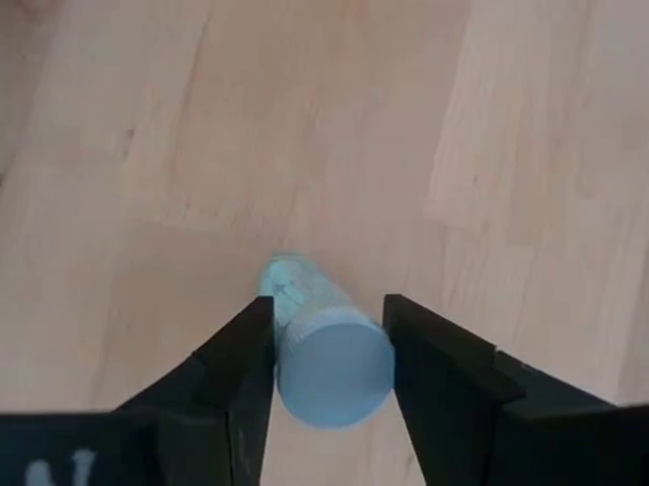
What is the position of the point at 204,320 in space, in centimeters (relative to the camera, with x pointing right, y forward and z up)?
(-4.2, 14.9, -2.7)

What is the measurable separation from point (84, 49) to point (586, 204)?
19.6 cm

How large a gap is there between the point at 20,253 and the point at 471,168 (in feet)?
0.534

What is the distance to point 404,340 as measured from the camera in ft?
0.303

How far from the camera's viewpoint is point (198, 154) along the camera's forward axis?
15.1cm

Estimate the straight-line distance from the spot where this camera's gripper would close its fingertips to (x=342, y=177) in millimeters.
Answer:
66

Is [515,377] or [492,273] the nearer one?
[515,377]

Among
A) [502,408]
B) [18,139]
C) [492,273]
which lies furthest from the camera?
[492,273]

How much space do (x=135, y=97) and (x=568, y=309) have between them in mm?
179

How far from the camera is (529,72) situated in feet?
0.576

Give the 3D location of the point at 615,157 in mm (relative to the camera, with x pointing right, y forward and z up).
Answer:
(116, 181, 34)

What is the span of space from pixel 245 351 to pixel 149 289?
3.39 inches

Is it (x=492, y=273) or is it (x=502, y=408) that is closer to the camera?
(x=502, y=408)

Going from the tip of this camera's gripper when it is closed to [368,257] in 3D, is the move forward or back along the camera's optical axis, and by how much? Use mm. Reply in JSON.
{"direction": "forward", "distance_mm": 51}

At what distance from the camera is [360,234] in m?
0.160

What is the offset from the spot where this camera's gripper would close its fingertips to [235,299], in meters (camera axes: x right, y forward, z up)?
(-0.034, 0.041, -0.001)

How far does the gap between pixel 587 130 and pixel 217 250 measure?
152 millimetres

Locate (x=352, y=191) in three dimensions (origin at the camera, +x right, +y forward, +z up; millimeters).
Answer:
(10, 160, 19)

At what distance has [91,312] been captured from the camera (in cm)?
14.2

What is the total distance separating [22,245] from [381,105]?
135 millimetres

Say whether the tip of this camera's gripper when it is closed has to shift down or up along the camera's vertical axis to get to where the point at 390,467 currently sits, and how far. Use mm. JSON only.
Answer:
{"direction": "down", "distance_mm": 63}

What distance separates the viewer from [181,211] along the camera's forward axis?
0.488ft

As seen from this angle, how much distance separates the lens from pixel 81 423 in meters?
0.033

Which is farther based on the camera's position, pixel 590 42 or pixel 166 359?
pixel 590 42

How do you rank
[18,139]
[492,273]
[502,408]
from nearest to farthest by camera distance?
[502,408]
[18,139]
[492,273]

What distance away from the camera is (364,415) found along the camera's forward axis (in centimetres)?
9.9

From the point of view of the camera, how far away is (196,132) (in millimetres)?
151
